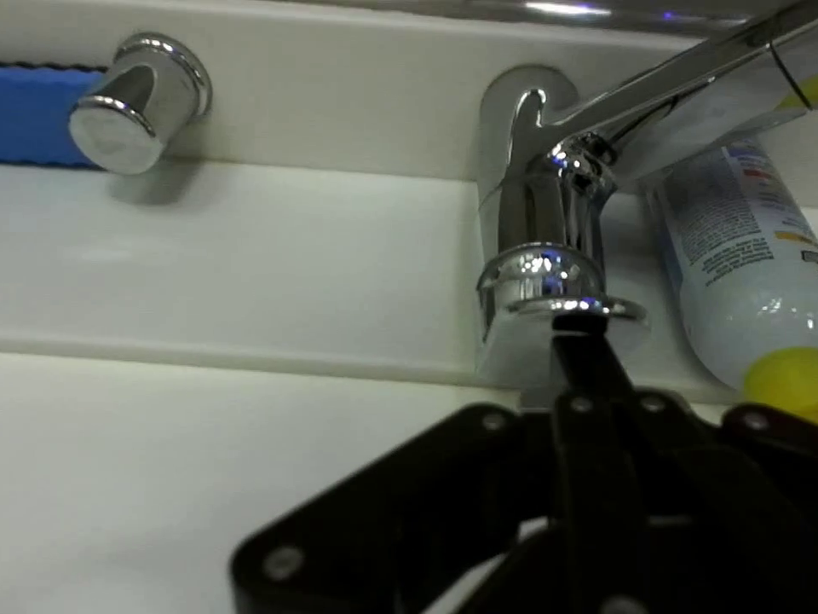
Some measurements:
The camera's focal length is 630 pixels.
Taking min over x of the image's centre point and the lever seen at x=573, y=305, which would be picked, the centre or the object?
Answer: the centre
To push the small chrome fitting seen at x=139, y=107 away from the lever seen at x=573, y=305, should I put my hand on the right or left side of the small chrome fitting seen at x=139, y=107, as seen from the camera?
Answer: right
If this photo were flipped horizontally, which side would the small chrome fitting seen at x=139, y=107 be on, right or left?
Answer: right
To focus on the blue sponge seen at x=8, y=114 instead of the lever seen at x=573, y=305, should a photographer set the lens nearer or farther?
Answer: farther
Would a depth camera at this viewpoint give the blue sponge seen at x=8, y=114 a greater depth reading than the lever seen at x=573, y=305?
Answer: yes
